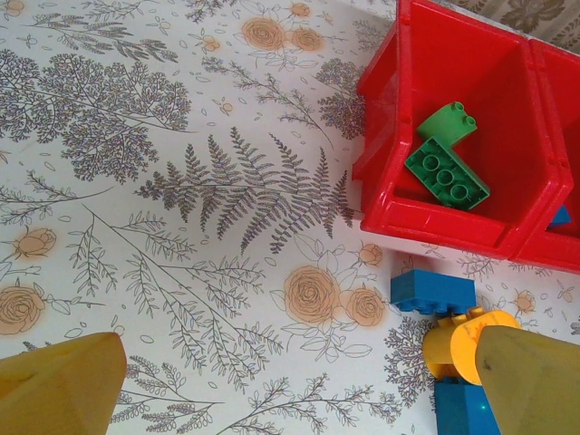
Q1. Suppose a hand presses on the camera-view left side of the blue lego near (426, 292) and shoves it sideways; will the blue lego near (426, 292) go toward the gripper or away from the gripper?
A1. away from the gripper

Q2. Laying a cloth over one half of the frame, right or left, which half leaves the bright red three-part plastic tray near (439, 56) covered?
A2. right

